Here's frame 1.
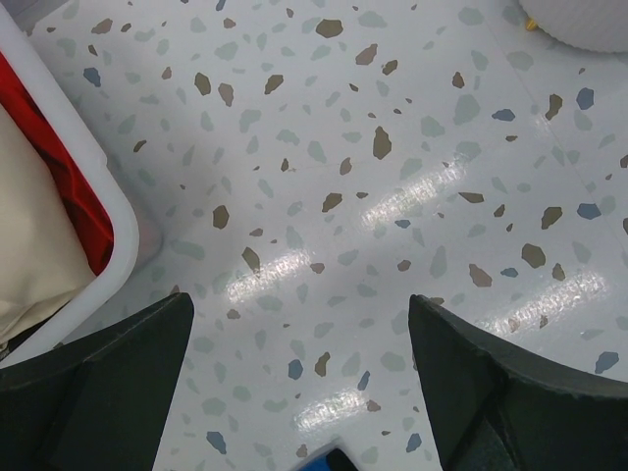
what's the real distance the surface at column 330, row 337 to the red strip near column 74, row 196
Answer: Around 19.7 centimetres.
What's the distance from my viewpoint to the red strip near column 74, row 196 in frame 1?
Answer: Around 22.2 centimetres.
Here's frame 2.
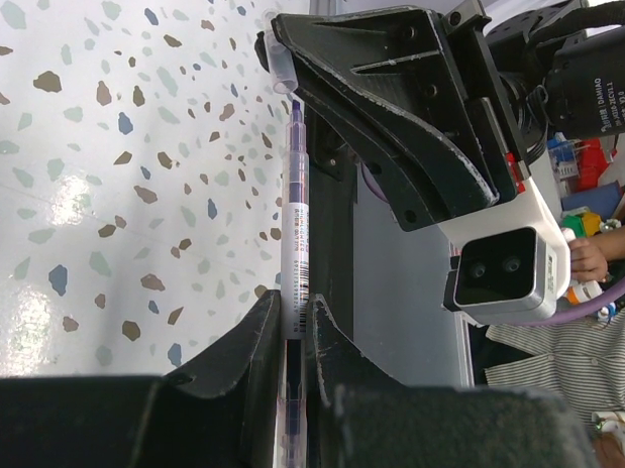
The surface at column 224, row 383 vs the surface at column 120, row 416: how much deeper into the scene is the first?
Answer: Around 3.7 centimetres.
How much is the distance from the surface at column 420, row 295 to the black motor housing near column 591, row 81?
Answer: Around 54.3 centimetres.
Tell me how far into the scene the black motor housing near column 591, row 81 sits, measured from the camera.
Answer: Around 20.8 centimetres.
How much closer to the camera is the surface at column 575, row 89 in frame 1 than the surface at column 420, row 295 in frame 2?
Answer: 43.9 centimetres.
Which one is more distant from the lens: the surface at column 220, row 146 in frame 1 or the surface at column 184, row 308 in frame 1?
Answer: The surface at column 220, row 146 in frame 1.
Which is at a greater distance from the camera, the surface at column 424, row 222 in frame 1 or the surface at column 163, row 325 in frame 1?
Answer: The surface at column 424, row 222 in frame 1.
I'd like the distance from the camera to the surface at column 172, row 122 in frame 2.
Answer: Around 35.9 centimetres.
